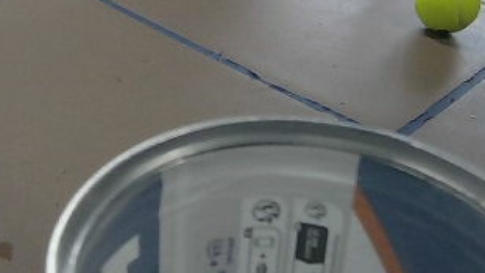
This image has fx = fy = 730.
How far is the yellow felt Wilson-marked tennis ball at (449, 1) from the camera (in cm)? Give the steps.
True size ≈ 6.6 cm
Edges: (415, 1), (481, 1)
Apparent size = 481 - 415 = 66 px
Depth = focal length · true size / apparent size = 730 · 6.6 / 66 = 73.0 cm
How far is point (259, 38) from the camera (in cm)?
70.0
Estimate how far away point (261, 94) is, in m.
0.600
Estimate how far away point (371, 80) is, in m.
0.654
